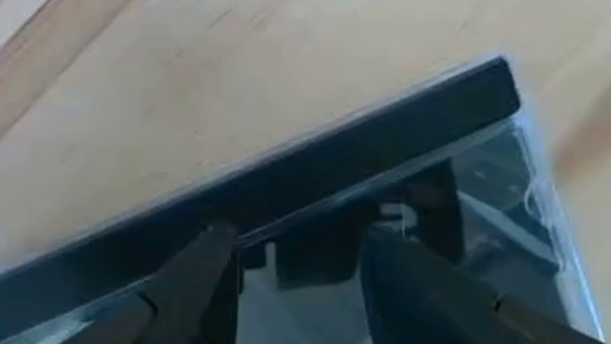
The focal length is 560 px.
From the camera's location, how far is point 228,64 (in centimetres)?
12.4

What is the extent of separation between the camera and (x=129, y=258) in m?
0.12

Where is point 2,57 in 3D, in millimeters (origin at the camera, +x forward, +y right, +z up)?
(111, -64, 24)

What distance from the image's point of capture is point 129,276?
0.12 m

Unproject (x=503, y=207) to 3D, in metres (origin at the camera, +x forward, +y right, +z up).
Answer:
(0.139, 0.048, -0.008)

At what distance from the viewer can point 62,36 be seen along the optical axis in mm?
114

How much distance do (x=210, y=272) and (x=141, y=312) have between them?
0.01 meters

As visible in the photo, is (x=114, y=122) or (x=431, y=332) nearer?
(x=431, y=332)

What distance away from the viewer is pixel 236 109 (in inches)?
4.95

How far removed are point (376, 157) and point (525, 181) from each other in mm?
39

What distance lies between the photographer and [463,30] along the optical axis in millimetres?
136

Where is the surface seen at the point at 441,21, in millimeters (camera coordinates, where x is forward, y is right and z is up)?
(135, 32, 36)

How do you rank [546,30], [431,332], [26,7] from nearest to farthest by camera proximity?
[431,332]
[26,7]
[546,30]

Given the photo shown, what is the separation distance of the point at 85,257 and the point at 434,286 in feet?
0.26

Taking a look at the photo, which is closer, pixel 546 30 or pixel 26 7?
pixel 26 7

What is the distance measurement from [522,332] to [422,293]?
15mm

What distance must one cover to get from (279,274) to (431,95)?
5.5 cm

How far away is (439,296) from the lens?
77mm

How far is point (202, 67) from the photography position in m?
0.12

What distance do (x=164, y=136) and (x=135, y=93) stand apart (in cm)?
1.1

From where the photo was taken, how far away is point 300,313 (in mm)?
131

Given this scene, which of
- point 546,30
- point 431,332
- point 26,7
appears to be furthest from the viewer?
point 546,30

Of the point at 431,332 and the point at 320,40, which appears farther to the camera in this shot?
the point at 320,40
